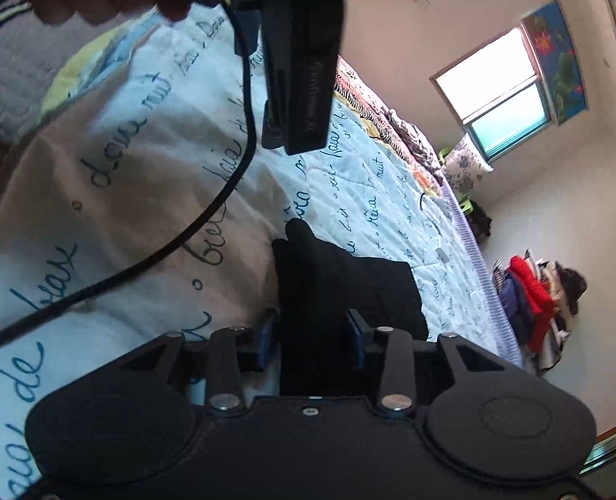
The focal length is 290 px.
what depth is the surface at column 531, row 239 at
Approximately 218.7 cm.
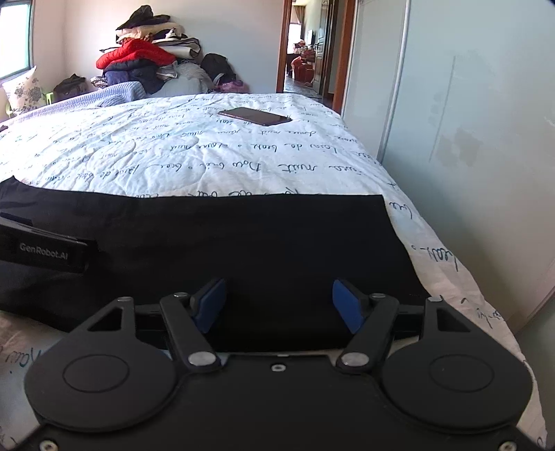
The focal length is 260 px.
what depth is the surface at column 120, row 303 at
Approximately 7.7 cm.
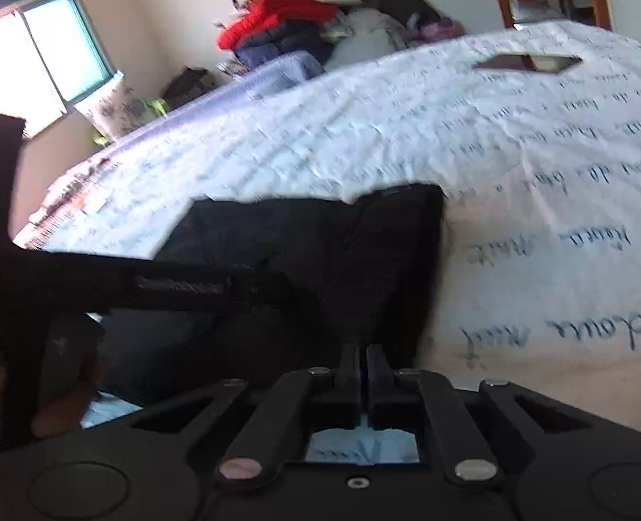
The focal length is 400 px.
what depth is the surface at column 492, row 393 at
Approximately 8.0 cm.
